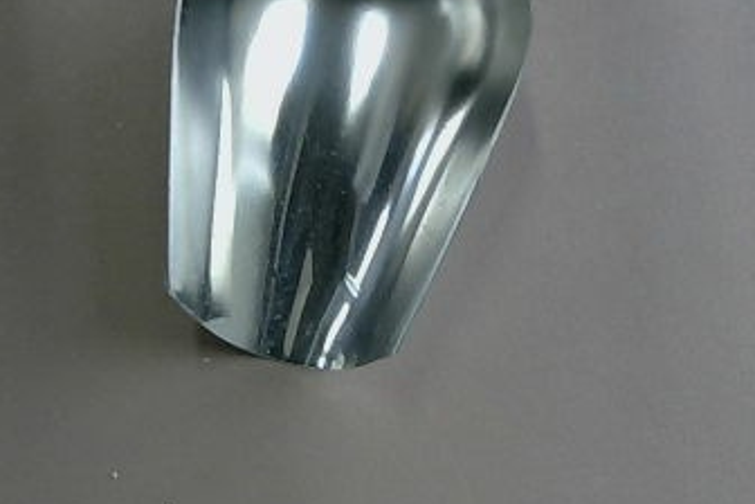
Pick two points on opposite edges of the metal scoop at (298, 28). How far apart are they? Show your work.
True size ≈ 9.6 cm
Opposite edges: (176, 17), (526, 49)
Size in pixels = sqrt((526 - 176)^2 + (49 - 17)^2) = 351 px
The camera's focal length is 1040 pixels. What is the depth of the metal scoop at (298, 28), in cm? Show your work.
Depth = focal length * true size / size in pixels = 1040 * 9.6 / 351 = 28.4 cm
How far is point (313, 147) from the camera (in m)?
0.294
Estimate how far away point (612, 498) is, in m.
0.303
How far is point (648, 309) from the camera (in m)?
0.308
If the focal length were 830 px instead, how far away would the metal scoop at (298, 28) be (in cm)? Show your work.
Depth = focal length * true size / size in pixels = 830 * 9.6 / 351 = 22.7 cm
